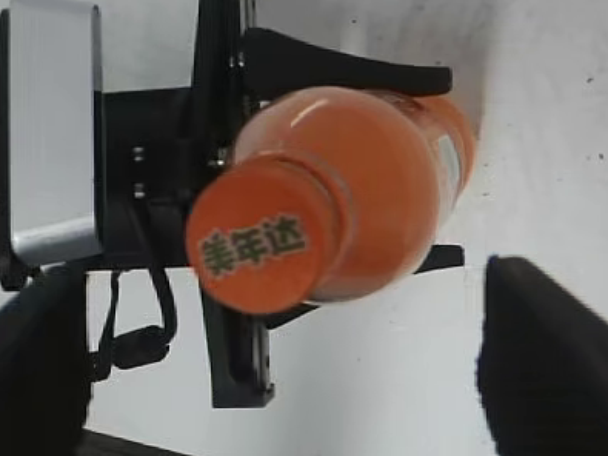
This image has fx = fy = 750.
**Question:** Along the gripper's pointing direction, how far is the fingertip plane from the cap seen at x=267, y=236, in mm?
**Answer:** Around 29mm forward.

